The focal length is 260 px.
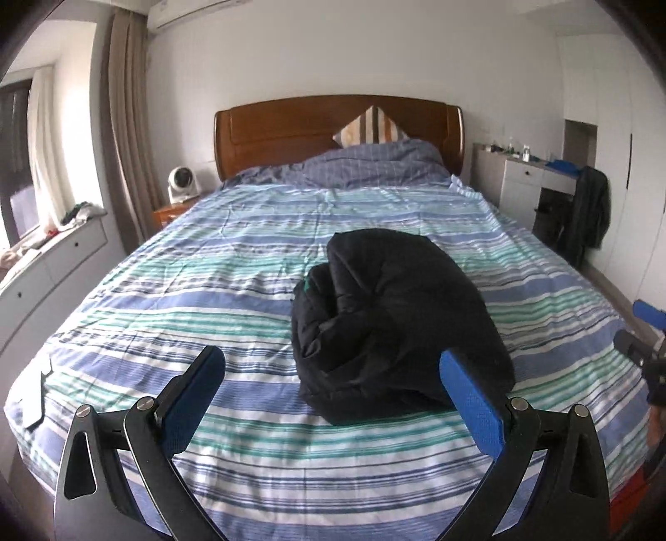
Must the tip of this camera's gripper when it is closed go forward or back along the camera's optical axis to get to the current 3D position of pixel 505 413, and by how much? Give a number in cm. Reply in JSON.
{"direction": "back", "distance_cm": 7.3}

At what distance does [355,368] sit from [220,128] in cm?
192.8

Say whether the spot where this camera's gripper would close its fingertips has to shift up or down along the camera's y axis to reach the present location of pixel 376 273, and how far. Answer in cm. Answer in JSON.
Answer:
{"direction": "up", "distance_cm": 3.6}

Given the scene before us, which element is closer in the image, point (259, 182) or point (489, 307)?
point (489, 307)

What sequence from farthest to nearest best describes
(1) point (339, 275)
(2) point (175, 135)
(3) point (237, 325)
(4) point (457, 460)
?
(2) point (175, 135)
(3) point (237, 325)
(1) point (339, 275)
(4) point (457, 460)

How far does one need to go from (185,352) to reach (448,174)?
1.603 m

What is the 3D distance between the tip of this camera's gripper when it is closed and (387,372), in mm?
117

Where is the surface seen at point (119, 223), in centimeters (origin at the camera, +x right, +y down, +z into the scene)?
(-172.9, -41.7, 154.5)

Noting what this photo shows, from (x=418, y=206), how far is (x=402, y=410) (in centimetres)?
91.3

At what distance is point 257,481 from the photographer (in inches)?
8.22

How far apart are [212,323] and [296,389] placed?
0.697ft

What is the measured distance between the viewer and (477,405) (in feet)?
0.233

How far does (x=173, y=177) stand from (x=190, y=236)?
1.245 meters

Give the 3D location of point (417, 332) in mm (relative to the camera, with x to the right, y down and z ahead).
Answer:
(86, 58, 241)

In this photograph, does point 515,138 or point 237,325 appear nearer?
point 237,325

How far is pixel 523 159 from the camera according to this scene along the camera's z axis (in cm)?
133.4

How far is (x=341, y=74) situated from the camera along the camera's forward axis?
4.695ft

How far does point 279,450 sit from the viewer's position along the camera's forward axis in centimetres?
24.9

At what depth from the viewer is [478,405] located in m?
0.070

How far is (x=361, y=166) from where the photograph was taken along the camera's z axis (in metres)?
1.395

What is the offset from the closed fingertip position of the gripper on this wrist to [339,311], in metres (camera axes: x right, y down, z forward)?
(0.010, 0.010, 0.176)

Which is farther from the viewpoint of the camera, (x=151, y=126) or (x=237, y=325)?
(x=151, y=126)

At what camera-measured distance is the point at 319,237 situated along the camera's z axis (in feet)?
2.502

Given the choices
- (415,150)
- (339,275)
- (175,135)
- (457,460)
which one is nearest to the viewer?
(457,460)

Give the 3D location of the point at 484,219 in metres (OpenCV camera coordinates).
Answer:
(0.620, -0.224, 0.886)

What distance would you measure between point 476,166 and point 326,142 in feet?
3.977

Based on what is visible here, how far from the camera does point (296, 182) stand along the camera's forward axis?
1.425 m
